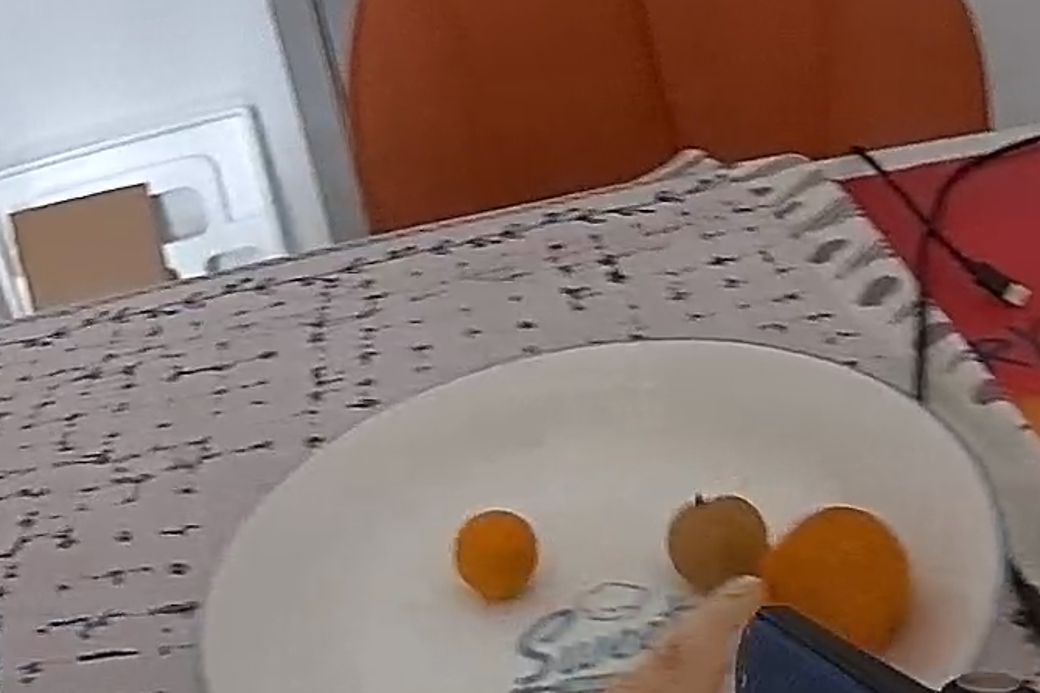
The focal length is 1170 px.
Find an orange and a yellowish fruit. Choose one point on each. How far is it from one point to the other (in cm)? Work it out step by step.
Orange: pixel (840, 566), depth ≈ 24.9 cm
Yellowish fruit: pixel (718, 538), depth ≈ 29.0 cm
Difference across the image ≈ 1.7 cm
Depth difference = 29.0 - 24.9 = 4.1 cm
Straight-line distance = sqrt(difference across the image^2 + depth difference^2) = sqrt(1.7^2 + 4.1^2) = 4.4 cm
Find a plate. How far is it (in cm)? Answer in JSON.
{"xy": [373, 692], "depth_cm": 29.9}
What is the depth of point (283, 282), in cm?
58.5
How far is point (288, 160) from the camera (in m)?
1.834
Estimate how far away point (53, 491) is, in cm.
44.2
